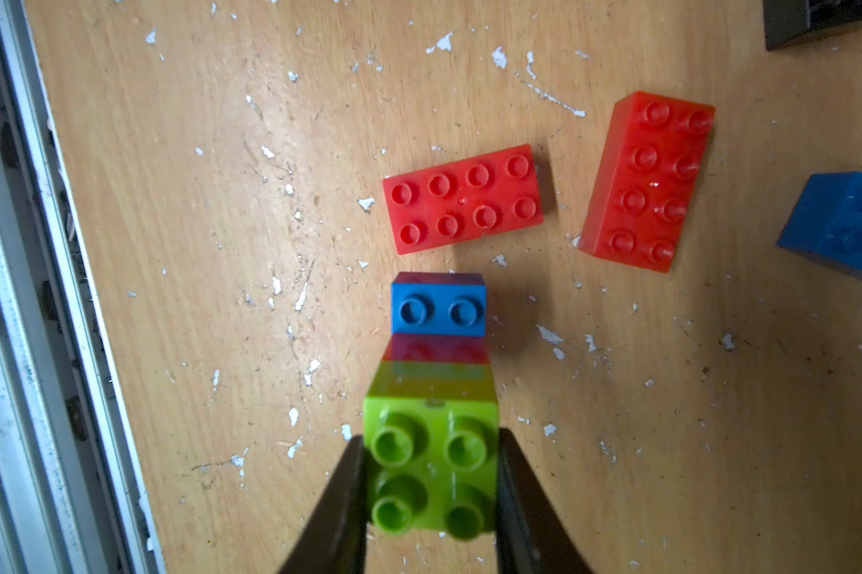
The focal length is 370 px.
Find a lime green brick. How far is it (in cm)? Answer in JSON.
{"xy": [431, 405], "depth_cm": 8.0}
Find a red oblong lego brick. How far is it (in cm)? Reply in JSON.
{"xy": [467, 199], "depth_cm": 15.2}
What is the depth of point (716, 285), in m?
0.166
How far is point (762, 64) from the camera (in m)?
0.153
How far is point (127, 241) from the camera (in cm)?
19.1
